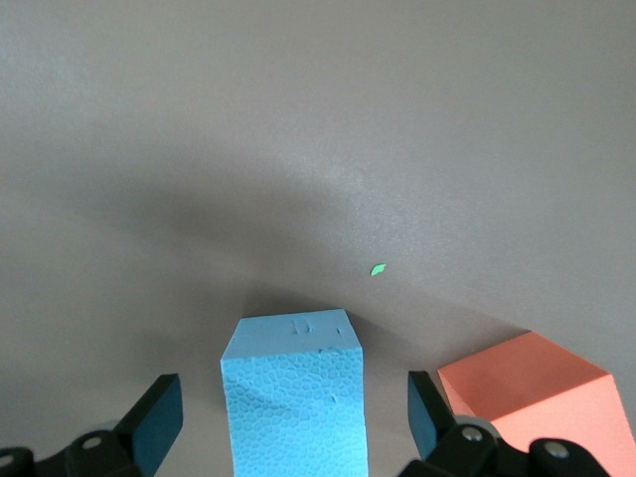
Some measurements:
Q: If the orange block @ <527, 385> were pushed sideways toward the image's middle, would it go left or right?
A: left
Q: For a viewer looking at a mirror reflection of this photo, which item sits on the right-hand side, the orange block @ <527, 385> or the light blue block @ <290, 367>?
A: the light blue block
